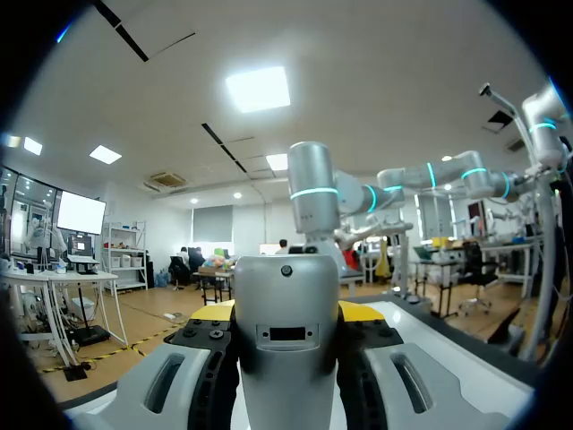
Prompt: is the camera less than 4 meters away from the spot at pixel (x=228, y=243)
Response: nope

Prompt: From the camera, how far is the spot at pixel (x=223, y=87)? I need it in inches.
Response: 60.9 inches

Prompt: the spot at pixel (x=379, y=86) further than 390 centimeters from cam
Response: nope

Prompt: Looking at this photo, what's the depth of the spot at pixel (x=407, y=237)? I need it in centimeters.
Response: 204.7 centimeters

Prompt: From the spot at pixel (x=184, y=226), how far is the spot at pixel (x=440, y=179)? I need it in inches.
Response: 247.0 inches

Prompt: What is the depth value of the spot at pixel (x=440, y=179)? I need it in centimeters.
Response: 57.7 centimeters

